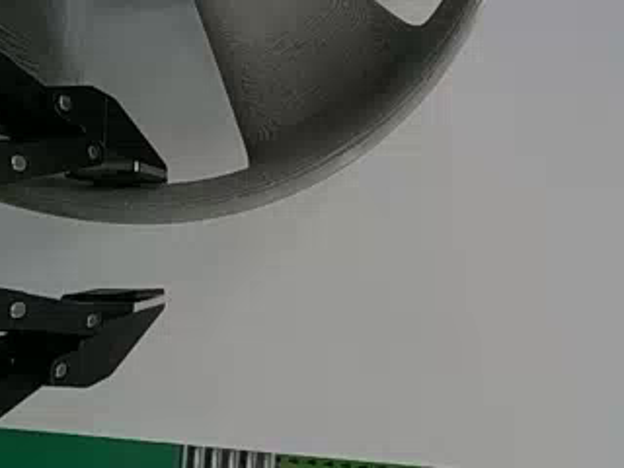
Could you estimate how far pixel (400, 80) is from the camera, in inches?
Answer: 5.8 in
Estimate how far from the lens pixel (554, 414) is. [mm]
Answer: 267 mm
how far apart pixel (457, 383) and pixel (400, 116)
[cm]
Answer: 20.0 cm
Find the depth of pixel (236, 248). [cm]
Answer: 25.9 cm
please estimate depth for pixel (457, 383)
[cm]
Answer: 26.6 cm
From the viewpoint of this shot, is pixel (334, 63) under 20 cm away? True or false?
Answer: true
